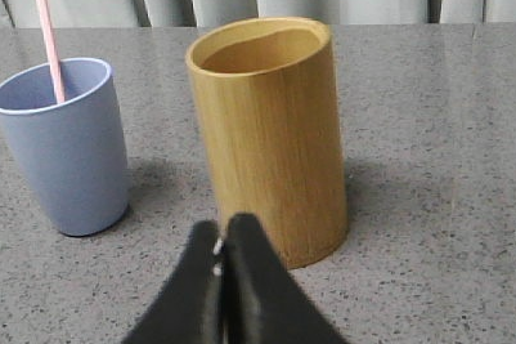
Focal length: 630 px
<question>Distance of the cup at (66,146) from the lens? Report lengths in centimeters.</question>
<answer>38.5 cm</answer>
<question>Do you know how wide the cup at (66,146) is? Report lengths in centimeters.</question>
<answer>6.7 cm</answer>
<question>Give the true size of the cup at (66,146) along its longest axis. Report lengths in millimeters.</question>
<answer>119 mm</answer>
